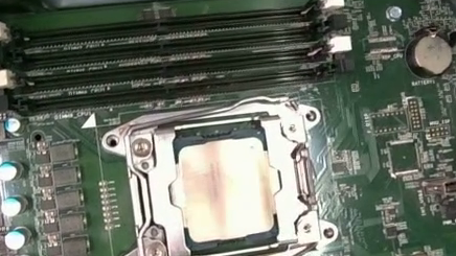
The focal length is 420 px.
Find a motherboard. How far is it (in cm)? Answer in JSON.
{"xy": [72, 171], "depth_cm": 17.7}
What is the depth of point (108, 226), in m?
0.184
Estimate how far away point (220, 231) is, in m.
0.182
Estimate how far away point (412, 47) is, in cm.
20.3
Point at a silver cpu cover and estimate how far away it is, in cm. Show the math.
Pixel: (217, 189)
Opposite edges: (133, 202), (313, 175)
Size in pixels = √((313 − 133)² + (202 − 175)²) = 182 px
Real size ≈ 8.3 cm
Distance = focal length × real size / size in pixels = 420 × 8.3 / 182 = 19.2 cm
